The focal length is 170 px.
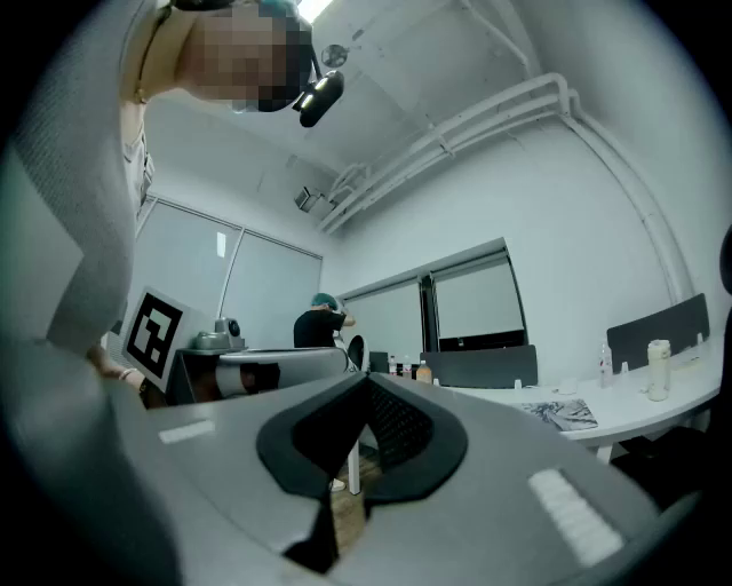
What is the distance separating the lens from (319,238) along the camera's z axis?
99.10 inches

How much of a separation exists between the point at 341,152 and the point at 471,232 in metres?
2.099

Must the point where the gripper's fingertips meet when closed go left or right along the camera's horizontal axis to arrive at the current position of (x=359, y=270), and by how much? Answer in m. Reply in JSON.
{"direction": "left", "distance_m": 0.121}

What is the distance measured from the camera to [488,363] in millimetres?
893

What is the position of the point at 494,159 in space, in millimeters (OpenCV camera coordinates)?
(1148, -1200, 1146)

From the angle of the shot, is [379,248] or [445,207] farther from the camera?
[379,248]

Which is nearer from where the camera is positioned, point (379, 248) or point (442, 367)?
point (442, 367)

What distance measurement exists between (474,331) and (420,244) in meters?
0.919

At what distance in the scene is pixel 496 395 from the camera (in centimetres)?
72.8

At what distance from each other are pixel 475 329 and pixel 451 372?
41.9 centimetres

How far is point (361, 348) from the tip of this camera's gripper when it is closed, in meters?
1.436

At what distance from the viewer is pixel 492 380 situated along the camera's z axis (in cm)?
85.0

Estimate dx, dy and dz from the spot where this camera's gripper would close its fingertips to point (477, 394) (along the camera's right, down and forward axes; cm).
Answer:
(63.0, 54.8, 70.5)

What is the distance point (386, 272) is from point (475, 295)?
91.4 centimetres

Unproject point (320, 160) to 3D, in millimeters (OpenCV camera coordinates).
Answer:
(-731, -1940, 2177)

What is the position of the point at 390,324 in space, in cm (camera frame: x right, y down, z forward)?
(22.5, 36.7, 181.4)

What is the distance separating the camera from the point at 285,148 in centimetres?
197.6

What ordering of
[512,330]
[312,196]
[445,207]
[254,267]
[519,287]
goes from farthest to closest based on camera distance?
[312,196], [254,267], [445,207], [512,330], [519,287]

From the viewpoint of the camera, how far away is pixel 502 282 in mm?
1147

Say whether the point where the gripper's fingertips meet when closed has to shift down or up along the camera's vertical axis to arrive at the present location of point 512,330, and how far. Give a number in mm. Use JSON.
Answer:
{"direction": "down", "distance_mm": 237}

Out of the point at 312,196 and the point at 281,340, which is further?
the point at 312,196

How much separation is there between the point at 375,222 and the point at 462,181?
1175 mm

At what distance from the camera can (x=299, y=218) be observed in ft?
7.689

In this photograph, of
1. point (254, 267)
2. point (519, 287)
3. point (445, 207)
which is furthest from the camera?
point (254, 267)

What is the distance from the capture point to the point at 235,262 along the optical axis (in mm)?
1653

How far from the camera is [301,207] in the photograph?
235.0 cm

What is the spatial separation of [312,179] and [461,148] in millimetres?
2391
